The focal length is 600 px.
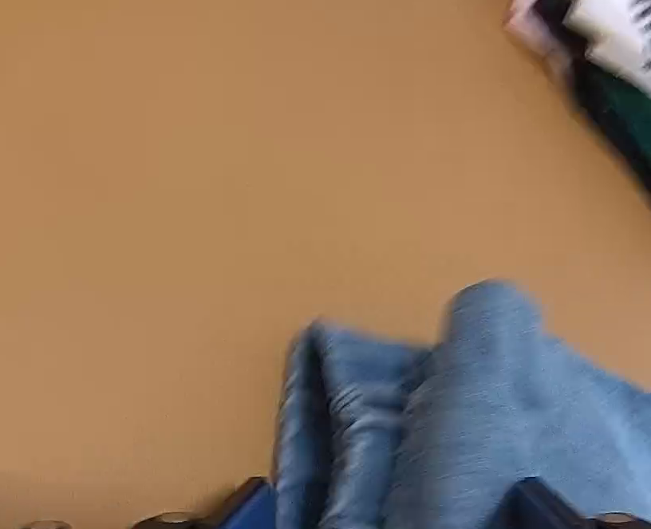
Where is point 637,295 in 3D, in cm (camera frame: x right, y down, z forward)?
(19.2, 1.5, 33.0)

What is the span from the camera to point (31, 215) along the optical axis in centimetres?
14.1

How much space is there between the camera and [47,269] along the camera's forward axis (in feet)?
0.45

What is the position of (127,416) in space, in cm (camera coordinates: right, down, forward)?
(-4.9, 3.5, 13.5)

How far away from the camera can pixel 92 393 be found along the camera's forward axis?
0.13 metres

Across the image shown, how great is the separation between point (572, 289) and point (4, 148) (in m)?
0.26

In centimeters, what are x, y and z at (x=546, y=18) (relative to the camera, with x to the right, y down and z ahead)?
(16.3, -19.6, 41.0)

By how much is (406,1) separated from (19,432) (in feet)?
0.90

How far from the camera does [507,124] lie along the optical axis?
0.31 m

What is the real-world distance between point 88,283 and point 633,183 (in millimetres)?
406

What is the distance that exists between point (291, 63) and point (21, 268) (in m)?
0.13

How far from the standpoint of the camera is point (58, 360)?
13.1 cm

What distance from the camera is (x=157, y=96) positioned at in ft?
0.59

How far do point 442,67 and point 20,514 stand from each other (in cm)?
26.6

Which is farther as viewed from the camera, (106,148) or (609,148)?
(609,148)

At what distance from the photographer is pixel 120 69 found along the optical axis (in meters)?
0.18

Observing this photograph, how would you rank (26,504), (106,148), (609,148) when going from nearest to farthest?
(26,504) → (106,148) → (609,148)

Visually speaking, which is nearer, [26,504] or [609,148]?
[26,504]

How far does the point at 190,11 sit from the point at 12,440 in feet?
0.52

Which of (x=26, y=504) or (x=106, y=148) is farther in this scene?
(x=106, y=148)

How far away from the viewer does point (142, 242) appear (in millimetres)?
156

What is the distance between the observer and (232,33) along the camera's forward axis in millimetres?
210

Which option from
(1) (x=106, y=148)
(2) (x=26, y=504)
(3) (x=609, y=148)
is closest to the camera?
(2) (x=26, y=504)
